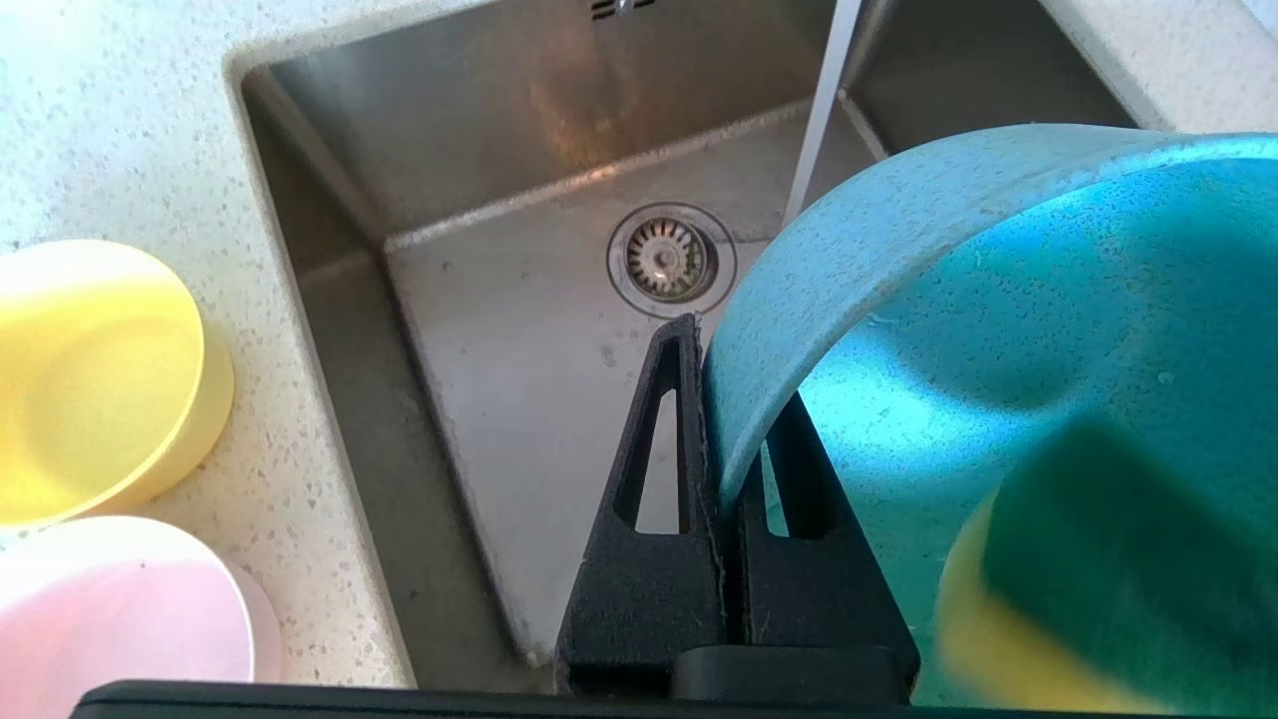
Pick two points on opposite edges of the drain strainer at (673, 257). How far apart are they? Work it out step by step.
Actual size ≈ 12.3 cm
Opposite edges: (608, 270), (734, 247)
Size in the image = sqrt((734 - 608)^2 + (270 - 247)^2) = 128 px
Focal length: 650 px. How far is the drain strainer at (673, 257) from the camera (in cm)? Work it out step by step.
Distance from the camera = focal length * actual size / size in the image = 650 * 12.3 / 128 = 62.5 cm
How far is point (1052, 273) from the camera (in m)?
0.155
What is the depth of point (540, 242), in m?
0.604
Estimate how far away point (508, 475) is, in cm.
52.7
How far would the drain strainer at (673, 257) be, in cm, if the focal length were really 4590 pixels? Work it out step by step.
Distance from the camera = focal length * actual size / size in the image = 4590 * 12.3 / 128 = 441.1 cm
